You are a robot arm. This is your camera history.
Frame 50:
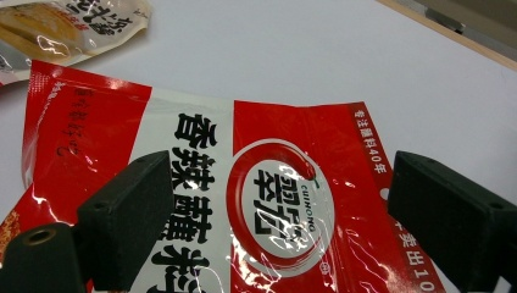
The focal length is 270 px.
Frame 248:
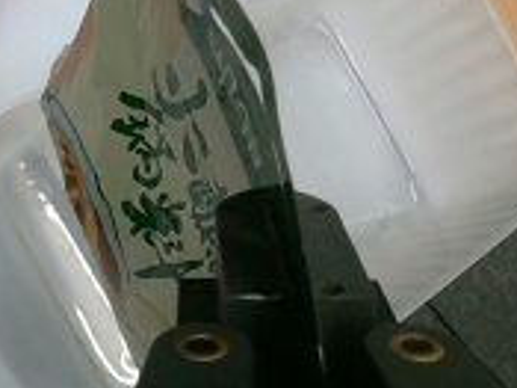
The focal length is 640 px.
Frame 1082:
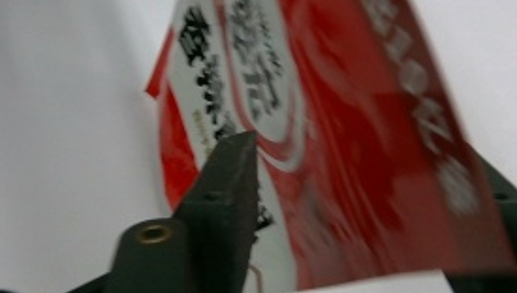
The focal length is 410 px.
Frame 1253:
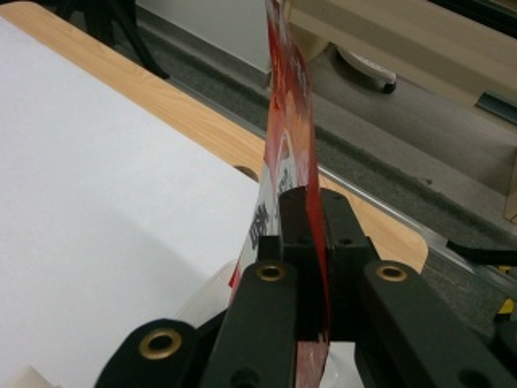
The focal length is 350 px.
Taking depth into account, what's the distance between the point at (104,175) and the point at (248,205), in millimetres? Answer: 165
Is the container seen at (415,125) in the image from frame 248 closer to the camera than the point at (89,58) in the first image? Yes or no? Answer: no
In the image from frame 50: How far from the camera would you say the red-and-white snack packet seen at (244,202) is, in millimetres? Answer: 151
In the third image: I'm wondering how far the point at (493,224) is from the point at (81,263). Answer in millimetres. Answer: 230
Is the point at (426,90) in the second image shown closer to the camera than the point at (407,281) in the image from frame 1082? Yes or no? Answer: no
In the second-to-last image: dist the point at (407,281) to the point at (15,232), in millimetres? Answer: 232
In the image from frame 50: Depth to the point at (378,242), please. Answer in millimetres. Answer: 141
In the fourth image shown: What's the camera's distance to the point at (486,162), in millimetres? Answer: 1523
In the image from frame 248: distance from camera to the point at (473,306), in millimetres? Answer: 1202
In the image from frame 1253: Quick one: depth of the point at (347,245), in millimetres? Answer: 80
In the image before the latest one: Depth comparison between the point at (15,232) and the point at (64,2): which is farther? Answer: point at (64,2)
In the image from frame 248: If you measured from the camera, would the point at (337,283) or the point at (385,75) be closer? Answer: point at (337,283)
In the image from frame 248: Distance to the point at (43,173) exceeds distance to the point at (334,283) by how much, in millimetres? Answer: 195
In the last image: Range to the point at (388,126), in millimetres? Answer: 1573
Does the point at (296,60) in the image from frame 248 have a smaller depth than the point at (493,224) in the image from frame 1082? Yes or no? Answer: no
